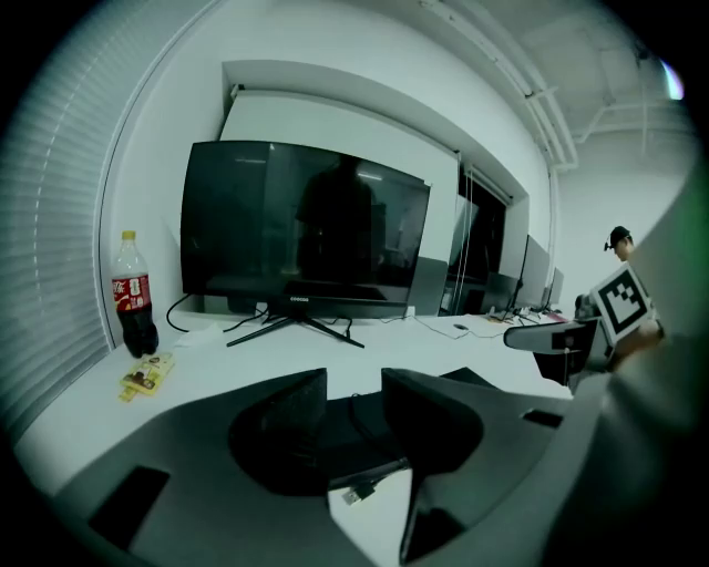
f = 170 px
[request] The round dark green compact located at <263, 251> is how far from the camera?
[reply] I can't find the round dark green compact in this picture.
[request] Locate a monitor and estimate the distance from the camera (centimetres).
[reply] <298, 227>, 35.3 cm
